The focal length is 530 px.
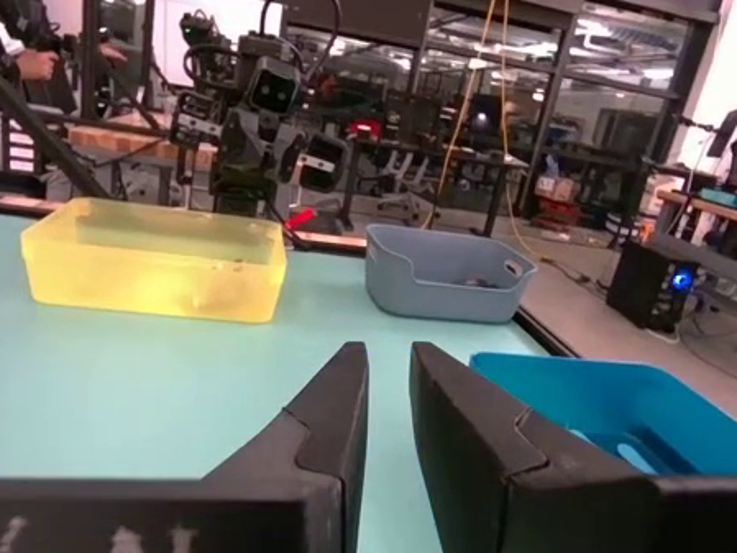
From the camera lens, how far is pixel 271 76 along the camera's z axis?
0.550 metres

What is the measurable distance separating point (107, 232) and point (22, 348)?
28.4cm

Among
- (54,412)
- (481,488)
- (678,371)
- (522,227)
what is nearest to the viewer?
(481,488)

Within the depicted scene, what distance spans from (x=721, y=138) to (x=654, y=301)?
1.254m

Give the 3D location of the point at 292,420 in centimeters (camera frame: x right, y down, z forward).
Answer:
(-1.0, 1.9, 7.1)

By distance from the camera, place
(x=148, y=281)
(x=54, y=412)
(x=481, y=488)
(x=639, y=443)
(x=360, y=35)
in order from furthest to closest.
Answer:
(x=360, y=35), (x=148, y=281), (x=639, y=443), (x=54, y=412), (x=481, y=488)

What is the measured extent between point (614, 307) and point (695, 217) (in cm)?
78.8

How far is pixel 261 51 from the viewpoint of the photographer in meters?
0.584

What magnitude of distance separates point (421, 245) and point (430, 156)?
155.54 inches

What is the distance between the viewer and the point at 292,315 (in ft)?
1.904

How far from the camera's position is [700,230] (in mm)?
3694

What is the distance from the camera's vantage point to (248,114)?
532mm

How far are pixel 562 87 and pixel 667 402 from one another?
5.000 meters

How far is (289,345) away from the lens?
51.4 cm

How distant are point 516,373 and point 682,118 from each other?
15.625 feet

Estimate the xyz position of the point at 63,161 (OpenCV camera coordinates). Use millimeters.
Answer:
(-400, -150, 679)

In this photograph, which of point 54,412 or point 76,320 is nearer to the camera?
point 54,412

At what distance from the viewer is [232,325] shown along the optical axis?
0.531 meters

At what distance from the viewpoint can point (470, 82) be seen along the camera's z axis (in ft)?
15.246

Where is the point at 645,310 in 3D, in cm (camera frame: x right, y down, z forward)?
(175.3, 21.9, 343.8)

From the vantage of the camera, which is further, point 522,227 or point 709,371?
point 522,227

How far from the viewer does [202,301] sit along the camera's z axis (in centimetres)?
52.9
